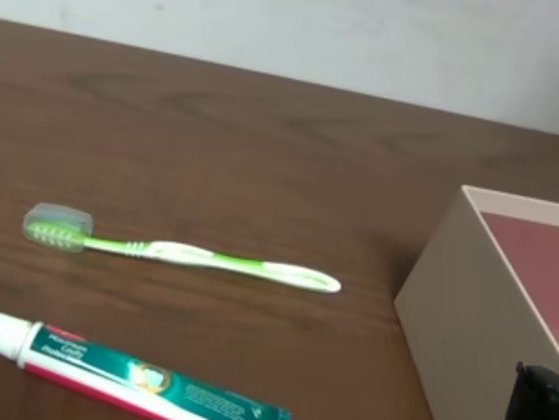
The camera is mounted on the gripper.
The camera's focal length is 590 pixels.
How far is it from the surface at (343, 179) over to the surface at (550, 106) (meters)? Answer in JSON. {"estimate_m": 0.331}
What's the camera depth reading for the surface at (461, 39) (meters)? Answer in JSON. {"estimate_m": 0.619}
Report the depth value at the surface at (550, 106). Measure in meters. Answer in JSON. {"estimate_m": 0.686}
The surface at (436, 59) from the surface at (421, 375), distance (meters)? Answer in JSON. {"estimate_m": 0.396}
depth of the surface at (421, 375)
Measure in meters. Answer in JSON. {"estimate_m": 0.330}
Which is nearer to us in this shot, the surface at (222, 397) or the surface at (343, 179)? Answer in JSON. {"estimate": "surface at (222, 397)"}
